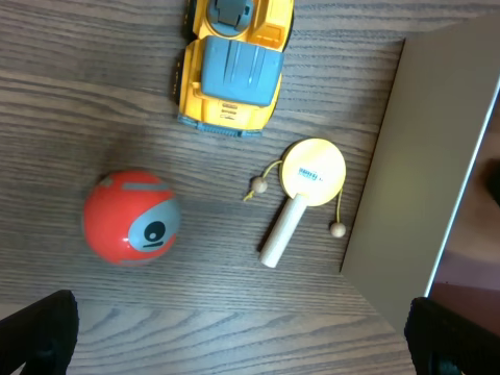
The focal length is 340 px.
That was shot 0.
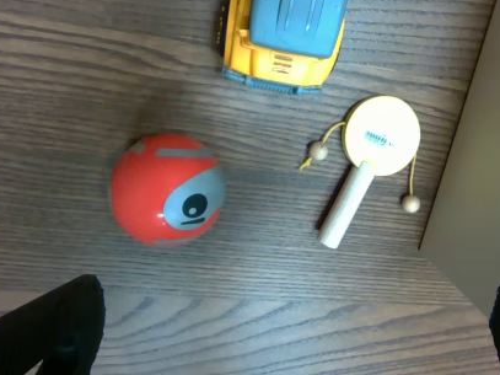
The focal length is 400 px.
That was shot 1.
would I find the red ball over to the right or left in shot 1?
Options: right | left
left
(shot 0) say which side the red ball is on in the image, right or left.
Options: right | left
left
